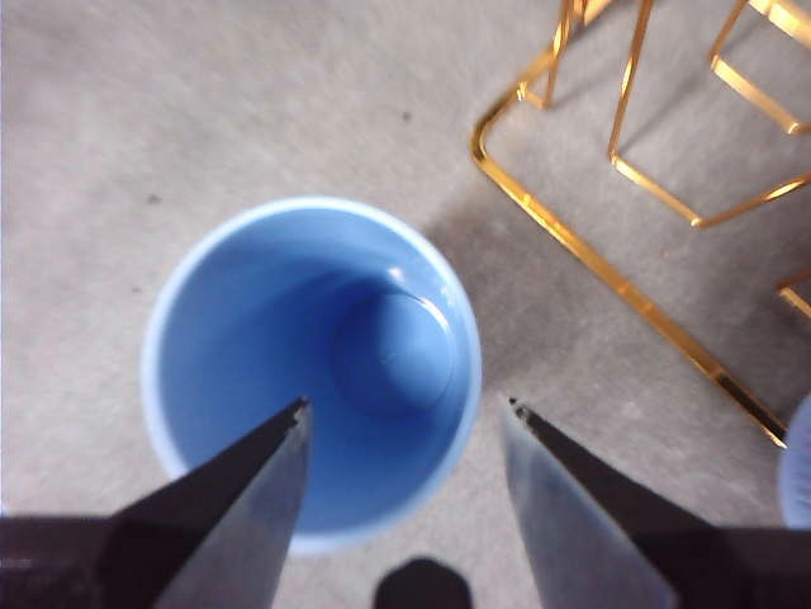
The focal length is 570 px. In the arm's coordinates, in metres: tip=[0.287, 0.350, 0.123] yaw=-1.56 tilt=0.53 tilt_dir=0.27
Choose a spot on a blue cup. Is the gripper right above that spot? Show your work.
Blue cup: pixel (313, 297)
Going straight down, the gripper lands at: (446, 400)
Error right in the picture ≈ -0.046 m
Error up in the picture ≈ 0.036 m
Picture right, in the arm's axes = (cos(yaw), sin(yaw)) = (cos(-1.56), sin(-1.56)) = (0.011, -1.000)
Picture up, in the arm's axes = (-sin(yaw), cos(yaw)) = (1.000, 0.011)
Move = error right × picture right + error up × picture up = -0.046 × (0.011, -1.000) + 0.036 × (1.000, 0.011) = (0.035, 0.046) m
Target = tip + move = (0.287, 0.350) + (0.035, 0.046) = (0.322, 0.396) m
Length of the move = √(0.035² + 0.046²) = 0.058 m
Lined up (within 0.02 m)? 0.058 ≥ 0.02, so no
